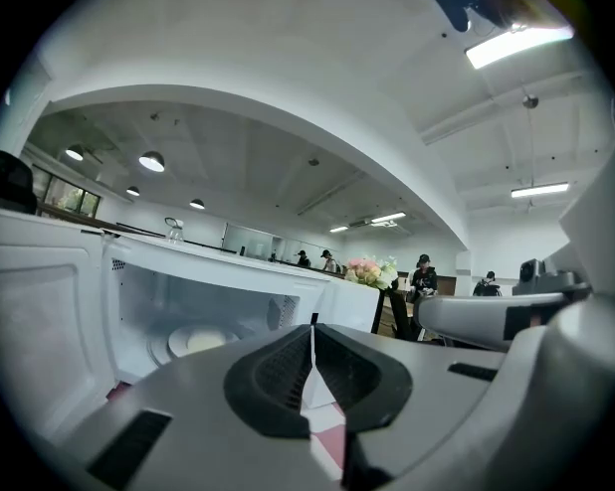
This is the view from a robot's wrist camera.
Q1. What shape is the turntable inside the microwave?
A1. It is round.

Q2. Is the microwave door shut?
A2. No, it's open.

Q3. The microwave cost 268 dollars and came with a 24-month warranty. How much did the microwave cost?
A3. 268 dollars.

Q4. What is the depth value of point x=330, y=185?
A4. 11.0 feet

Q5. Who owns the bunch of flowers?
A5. I can't tell from the photo.

